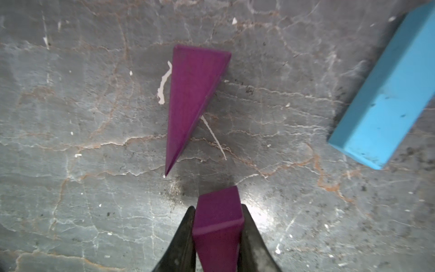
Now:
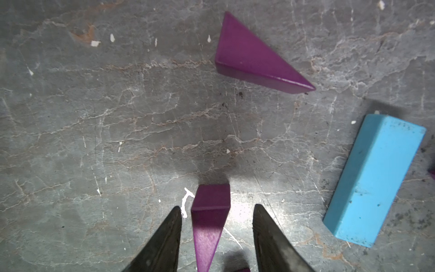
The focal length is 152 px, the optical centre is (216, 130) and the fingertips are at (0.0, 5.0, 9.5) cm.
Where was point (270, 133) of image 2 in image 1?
[293, 10]
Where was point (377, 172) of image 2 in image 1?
[412, 71]
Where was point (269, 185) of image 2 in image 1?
[276, 81]
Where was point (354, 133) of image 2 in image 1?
[389, 33]
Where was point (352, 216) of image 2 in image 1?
[370, 125]
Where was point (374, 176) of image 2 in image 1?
[408, 75]
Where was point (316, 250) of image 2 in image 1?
[312, 177]
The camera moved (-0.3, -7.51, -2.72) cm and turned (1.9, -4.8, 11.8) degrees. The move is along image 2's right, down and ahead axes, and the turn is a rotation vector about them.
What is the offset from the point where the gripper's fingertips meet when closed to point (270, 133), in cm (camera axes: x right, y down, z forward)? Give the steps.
In image 1: (293, 10)
Lens distortion: small
Corrected for the turn = (293, 10) rotated by (-1.9, 4.8, -11.8) degrees = (281, -1)
Shift in y = -1 - 133 = -134 px
Pixels from centre = -1 - 130 = -131 px
Depth = (focal length · move down - pixels from centre · move ahead) / shift = (152 · (-7.51) - (-131) · (-2.72)) / (-134) = (-1141.52 - 356.32) / (-134) = -1497.84 / (-134) = 11.2 cm
Right of the camera = (x - centre x) · depth / focal length = (270 - 216) · 11.2 / 152 = 4.0 cm
Down from the camera = (y - centre y) · depth / focal length = (133 - 130) · 11.2 / 152 = 0.2 cm
Offset = (right, down, depth) - fingertips = (4.0, 0.2, 11.2) - (0.0, 5.0, 9.5) = (4.0, -4.8, 1.7) cm
Would closing now pinch that exact spot? no
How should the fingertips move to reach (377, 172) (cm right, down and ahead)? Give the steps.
In image 1: (412, 71)
Lens distortion: small
Corrected for the turn = (412, 71) rotated by (-1.9, 4.8, -11.8) degrees = (428, 26)
Shift in y = 26 - 172 = -146 px
Pixels from centre = 26 - 130 = -104 px
Depth = (focal length · move down - pixels from centre · move ahead) / shift = (152 · (-7.51) - (-104) · (-2.72)) / (-146) = (-1141.52 - 282.88) / (-146) = -1424.4 / (-146) = 9.8 cm
Right of the camera ≈ 10.5 cm
Down from the camera ≈ 2.5 cm
Offset = (right, down, depth) - fingertips = (10.5, 2.5, 9.8) - (0.0, 5.0, 9.5) = (10.5, -2.5, 0.3) cm
Would closing now pinch that exact spot? no
